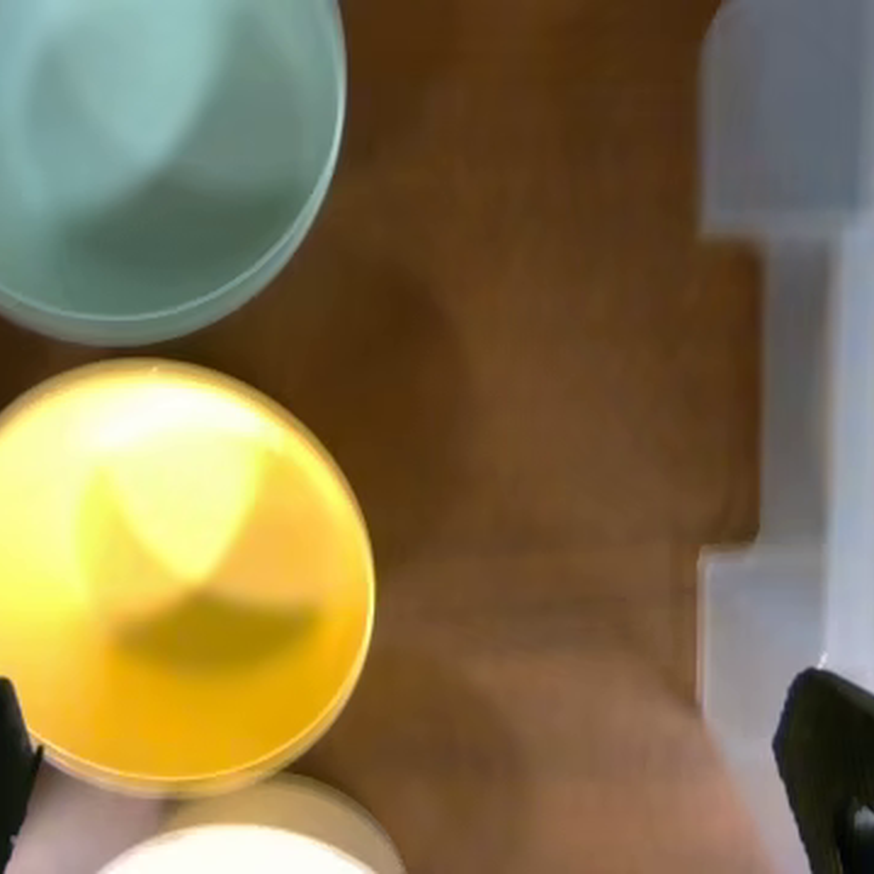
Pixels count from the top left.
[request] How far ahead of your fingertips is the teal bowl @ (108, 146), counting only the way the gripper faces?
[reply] About 0.18 m.
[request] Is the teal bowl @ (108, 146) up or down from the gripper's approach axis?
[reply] Up.
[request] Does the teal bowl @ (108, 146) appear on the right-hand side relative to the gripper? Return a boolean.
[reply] False
